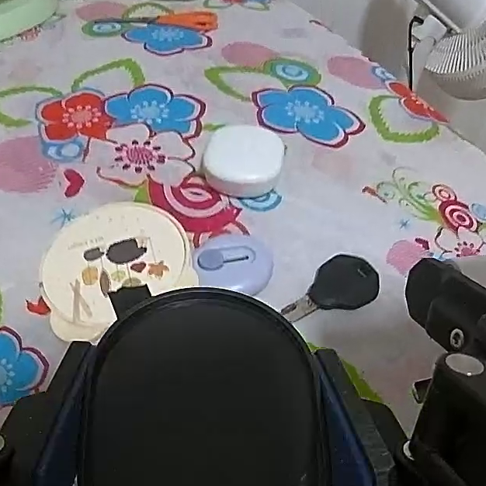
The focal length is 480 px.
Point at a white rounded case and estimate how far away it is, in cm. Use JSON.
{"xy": [244, 158], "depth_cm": 27.2}
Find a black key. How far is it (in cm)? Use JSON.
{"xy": [337, 286], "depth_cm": 22.7}
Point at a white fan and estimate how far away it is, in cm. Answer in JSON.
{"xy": [480, 15], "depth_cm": 60.1}
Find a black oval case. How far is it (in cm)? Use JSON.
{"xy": [201, 433], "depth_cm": 9.7}
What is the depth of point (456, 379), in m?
0.066
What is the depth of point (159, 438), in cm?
9.6
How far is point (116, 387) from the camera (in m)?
0.104
